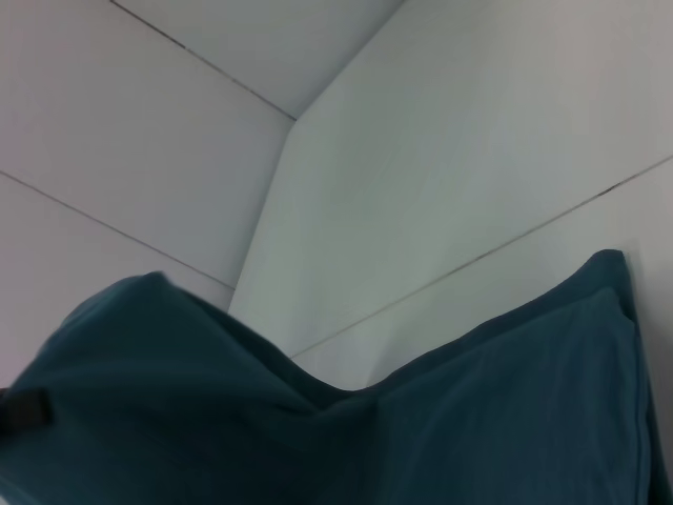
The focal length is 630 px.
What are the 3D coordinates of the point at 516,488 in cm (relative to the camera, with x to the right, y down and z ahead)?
(9.4, 12.6, 34.7)

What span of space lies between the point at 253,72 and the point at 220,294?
0.385m

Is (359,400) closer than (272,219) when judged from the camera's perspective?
Yes

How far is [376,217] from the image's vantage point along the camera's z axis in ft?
2.282

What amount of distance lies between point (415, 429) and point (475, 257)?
0.462ft

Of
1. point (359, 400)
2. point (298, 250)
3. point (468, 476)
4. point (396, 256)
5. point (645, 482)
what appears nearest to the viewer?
point (645, 482)

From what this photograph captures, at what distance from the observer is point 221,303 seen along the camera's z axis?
40.83 inches

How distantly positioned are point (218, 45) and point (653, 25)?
763 mm

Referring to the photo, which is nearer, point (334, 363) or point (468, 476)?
point (468, 476)

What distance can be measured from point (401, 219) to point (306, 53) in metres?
0.529

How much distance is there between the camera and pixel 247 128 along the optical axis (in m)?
1.131

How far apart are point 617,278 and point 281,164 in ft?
2.764

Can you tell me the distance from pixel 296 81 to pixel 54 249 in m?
0.484

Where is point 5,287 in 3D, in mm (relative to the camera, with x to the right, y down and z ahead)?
(-452, 44, 862)

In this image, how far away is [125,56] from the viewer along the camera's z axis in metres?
1.025

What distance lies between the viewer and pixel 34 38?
0.956 m

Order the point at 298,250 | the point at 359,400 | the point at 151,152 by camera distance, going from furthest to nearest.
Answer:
the point at 151,152 → the point at 298,250 → the point at 359,400

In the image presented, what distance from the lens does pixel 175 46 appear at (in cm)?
106.3

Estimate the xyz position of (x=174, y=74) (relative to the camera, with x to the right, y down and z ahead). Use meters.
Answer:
(-0.281, -0.300, 1.063)

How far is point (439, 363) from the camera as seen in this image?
0.463 meters

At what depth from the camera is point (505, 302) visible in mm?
439

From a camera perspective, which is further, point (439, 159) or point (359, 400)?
point (439, 159)

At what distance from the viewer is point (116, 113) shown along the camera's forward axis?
1.005 meters
